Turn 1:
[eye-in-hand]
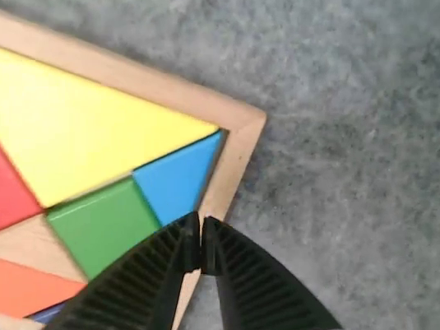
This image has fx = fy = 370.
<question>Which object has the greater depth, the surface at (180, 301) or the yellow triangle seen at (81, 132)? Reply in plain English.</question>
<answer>From the camera's viewpoint, the farther of the surface at (180, 301) and the yellow triangle seen at (81, 132) is the surface at (180, 301).</answer>
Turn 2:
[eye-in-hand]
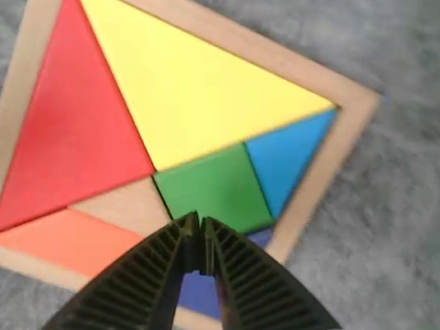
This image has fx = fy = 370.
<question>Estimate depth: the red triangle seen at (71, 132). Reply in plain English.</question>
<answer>From the lens, the red triangle seen at (71, 132) is about 0.137 meters away.</answer>
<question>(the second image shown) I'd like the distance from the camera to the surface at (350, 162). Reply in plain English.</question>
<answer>From the lens, the surface at (350, 162) is about 0.151 meters away.</answer>
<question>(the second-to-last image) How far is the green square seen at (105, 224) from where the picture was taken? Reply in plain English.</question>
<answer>Looking through the camera, the green square seen at (105, 224) is about 0.138 meters away.</answer>
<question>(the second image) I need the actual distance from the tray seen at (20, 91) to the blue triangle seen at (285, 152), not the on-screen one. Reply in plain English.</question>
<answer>The segment joining the tray seen at (20, 91) and the blue triangle seen at (285, 152) has a length of 0.099 meters.</answer>
